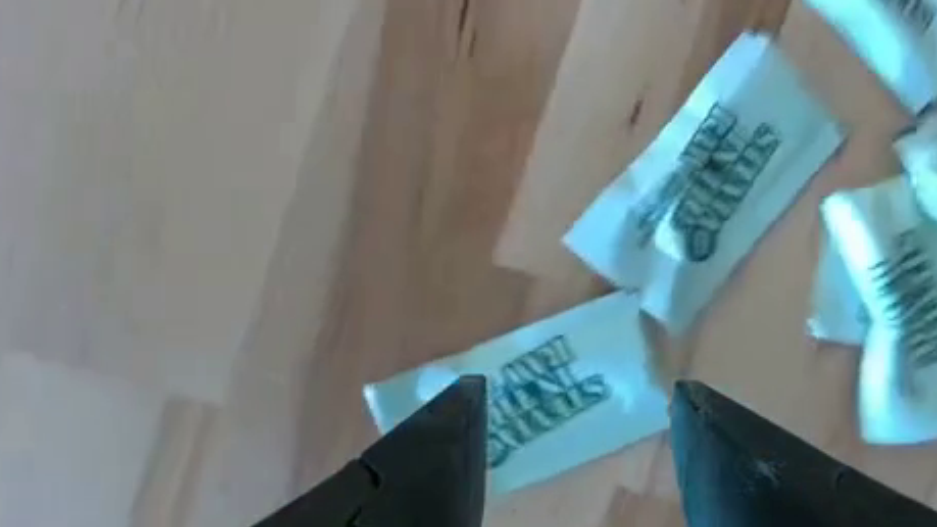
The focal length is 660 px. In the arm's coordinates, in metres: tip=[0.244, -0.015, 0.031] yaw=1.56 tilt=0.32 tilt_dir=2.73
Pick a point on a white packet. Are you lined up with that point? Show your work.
White packet: at (576, 395)
Going straight down, the gripper lands at: (554, 378)
Offset right in the image ≈ 0.005 m
Offset up in the image ≈ -0.004 m
Image right, in the arm's axes = (cos(yaw), sin(yaw)) = (cos(1.56), sin(1.56)) = (0.011, 1.000)
Image up, in the arm's axes = (-sin(yaw), cos(yaw)) = (-1.000, 0.011)
Move = offset right × image right + offset up × image up = 0.005 × (0.011, 1.000) + (-0.004) × (-1.000, 0.011) = (0.004, 0.005) m
Target = tip + move = (0.244, -0.015) + (0.004, 0.005) = (0.248, -0.010) m
Length of the move = √(0.004² + 0.005²) = 0.006 m
Lined up (within 0.02 m)? 0.006 < 0.02, so yes
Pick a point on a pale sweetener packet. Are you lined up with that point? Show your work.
Pale sweetener packet: at (672, 225)
Going straight down, the gripper lands at: (554, 378)
Offset right in the image ≈ 0.027 m
Offset up in the image ≈ 0.034 m
Image right, in the arm's axes = (cos(yaw), sin(yaw)) = (cos(1.56), sin(1.56)) = (0.011, 1.000)
Image up, in the arm's axes = (-sin(yaw), cos(yaw)) = (-1.000, 0.011)
Move = offset right × image right + offset up × image up = 0.027 × (0.011, 1.000) + 0.034 × (-1.000, 0.011) = (-0.034, 0.027) m
Target = tip + move = (0.244, -0.015) + (-0.034, 0.027) = (0.210, 0.012) m
Length of the move = √((-0.034)² + 0.027²) = 0.043 m
Lined up (within 0.02 m)? 0.043 ≥ 0.02, so no
